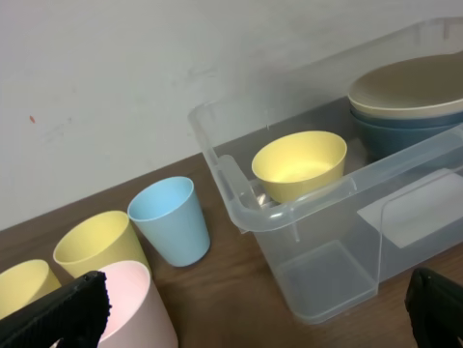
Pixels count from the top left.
Swiping the pink cup at pixel (x=138, y=328) away from the gripper: right or left, from the camera's view?
=> left
Left or right: which direction should I push the yellow cup at pixel (x=99, y=237) to close its gap with the photo's centre line?
=> right
Does the pink cup at pixel (x=138, y=328) fail to be farther from the camera than the yellow cup at pixel (x=99, y=237)?
=> yes
